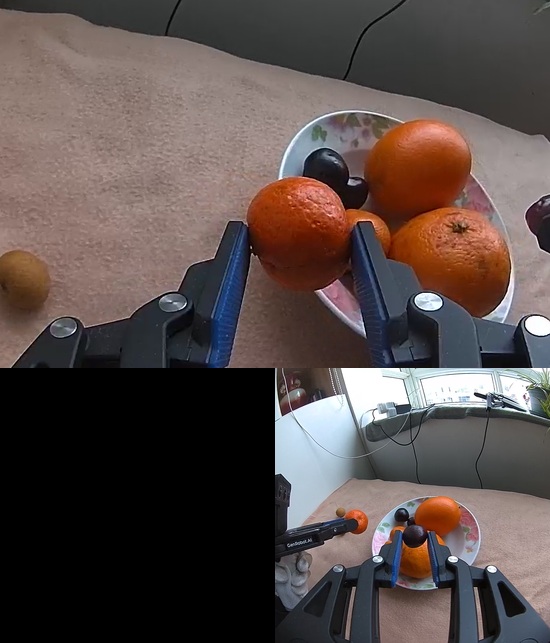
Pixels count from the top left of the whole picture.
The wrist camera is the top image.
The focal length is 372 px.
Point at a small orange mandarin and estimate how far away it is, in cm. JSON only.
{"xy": [298, 230], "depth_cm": 11.1}
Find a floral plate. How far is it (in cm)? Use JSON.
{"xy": [308, 139], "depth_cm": 23.1}
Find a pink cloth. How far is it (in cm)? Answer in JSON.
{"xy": [96, 121], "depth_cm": 20.8}
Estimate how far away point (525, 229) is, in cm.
31.2
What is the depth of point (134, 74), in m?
0.244
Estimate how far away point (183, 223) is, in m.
0.189
